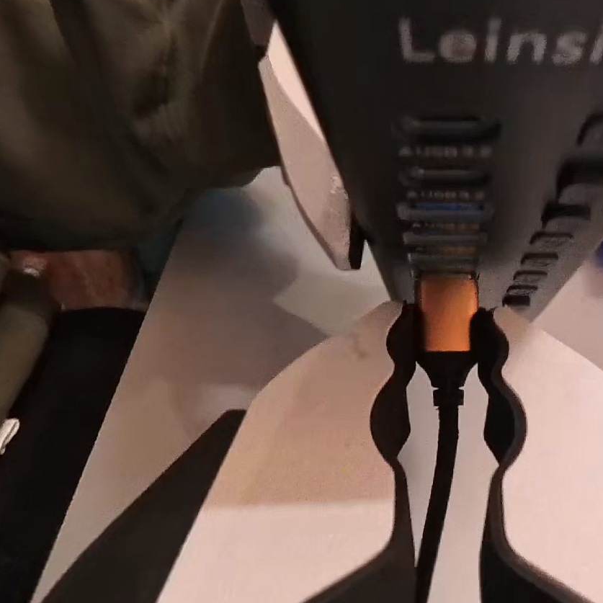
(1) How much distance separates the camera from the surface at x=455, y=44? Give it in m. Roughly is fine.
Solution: 0.05 m from the camera.
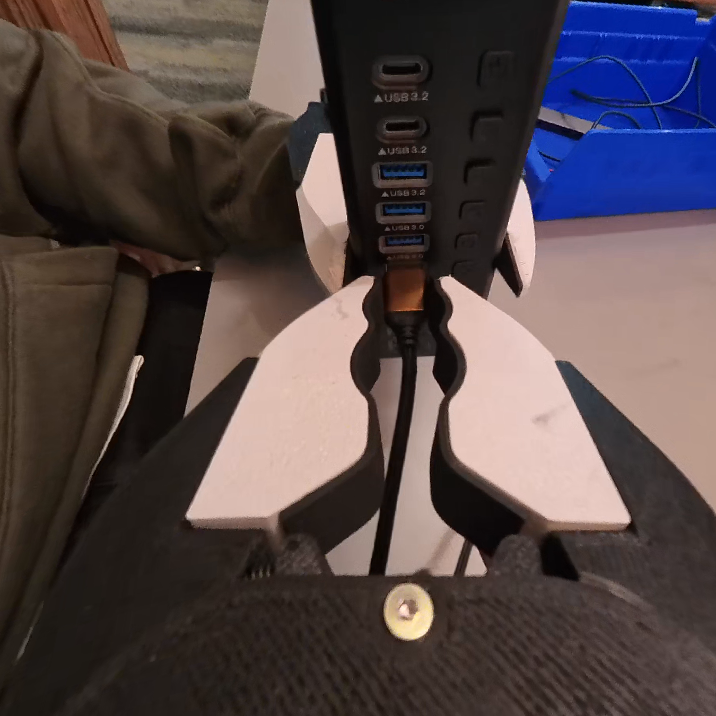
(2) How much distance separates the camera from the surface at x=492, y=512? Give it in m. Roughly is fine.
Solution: 0.07 m from the camera.
